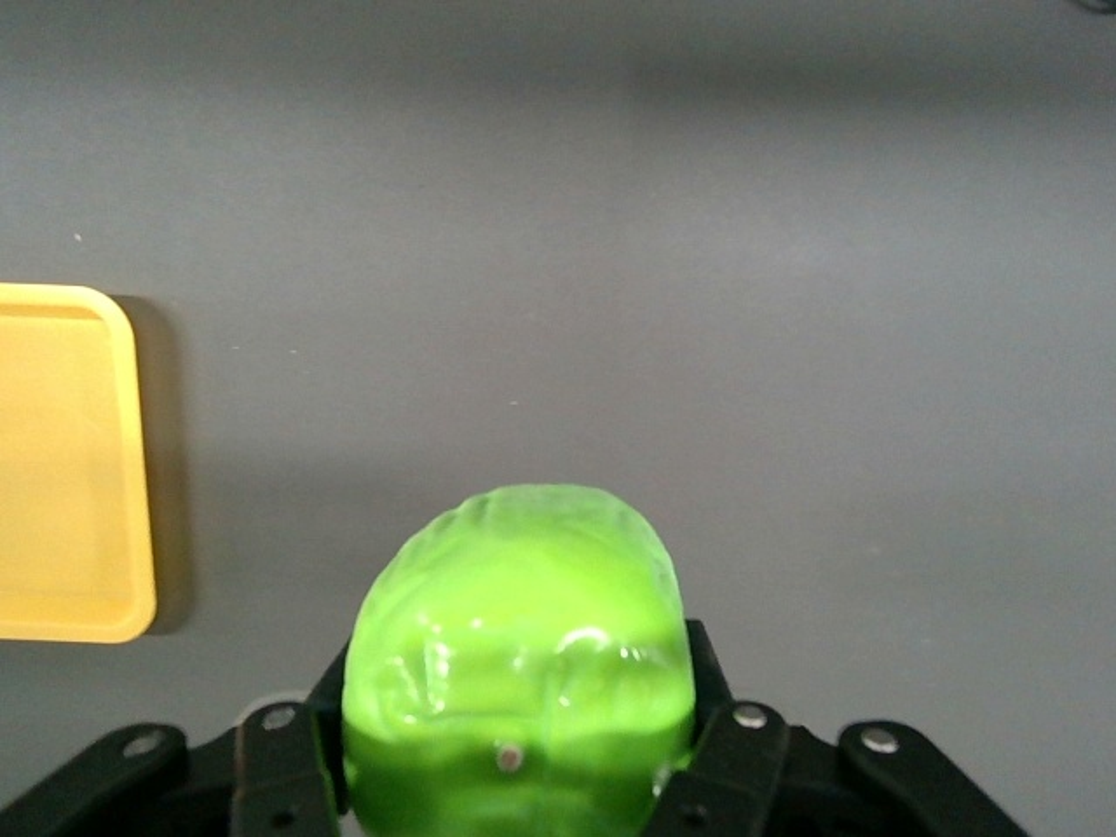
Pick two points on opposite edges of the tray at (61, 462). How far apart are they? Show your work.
Physical span ≈ 26.8 cm
Edge pixels: (77, 288), (77, 640)
Span in pixels = 640 − 288 = 352 px
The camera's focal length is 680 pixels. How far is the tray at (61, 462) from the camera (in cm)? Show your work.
Distance = focal length × physical span / span in pixels = 680 × 26.8 / 352 = 51.8 cm
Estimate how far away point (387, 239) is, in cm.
47.7
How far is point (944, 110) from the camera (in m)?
0.453
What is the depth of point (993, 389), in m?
0.484
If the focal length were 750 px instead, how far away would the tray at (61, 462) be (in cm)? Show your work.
Distance = focal length × physical span / span in pixels = 750 × 26.8 / 352 = 57.1 cm
